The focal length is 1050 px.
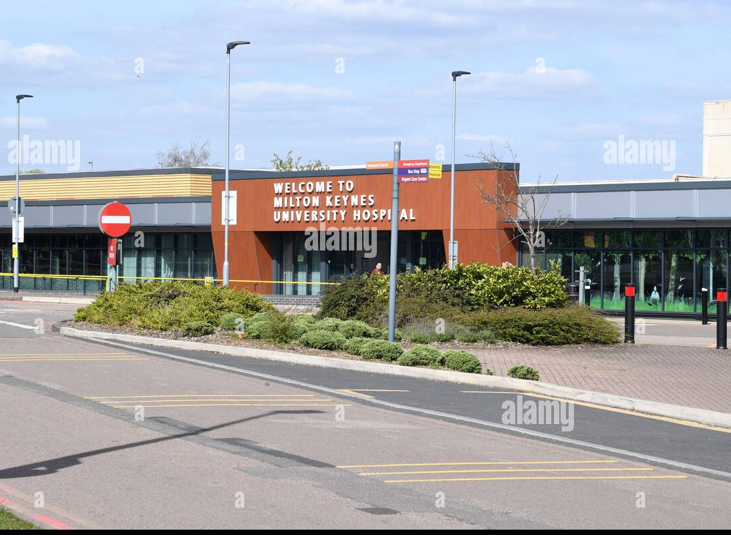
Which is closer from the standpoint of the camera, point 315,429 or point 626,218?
point 315,429

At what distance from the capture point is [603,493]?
8895 millimetres

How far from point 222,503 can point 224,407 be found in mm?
5383

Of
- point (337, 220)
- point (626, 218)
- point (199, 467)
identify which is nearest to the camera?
point (199, 467)

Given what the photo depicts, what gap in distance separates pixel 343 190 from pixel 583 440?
104ft

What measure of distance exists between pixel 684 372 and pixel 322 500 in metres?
10.8

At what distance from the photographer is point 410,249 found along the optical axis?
4290 centimetres

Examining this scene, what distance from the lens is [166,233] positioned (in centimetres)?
4945

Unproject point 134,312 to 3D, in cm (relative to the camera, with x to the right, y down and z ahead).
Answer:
(-545, 107, 2456)

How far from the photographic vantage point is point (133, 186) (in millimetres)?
51134

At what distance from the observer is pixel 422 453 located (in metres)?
10.5

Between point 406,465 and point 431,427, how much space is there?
2.34 metres

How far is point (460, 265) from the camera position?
24748mm

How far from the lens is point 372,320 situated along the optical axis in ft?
75.9

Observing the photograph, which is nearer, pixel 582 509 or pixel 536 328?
pixel 582 509

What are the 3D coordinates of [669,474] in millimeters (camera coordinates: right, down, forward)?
(2853, 1942, 9868)

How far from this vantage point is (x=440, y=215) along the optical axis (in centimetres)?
4052

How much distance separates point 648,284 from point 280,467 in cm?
2943

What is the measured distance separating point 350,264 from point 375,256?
4.12 ft

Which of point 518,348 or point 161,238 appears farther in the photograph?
point 161,238

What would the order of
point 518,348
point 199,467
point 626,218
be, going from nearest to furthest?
point 199,467 < point 518,348 < point 626,218

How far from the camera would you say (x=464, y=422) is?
12642 mm
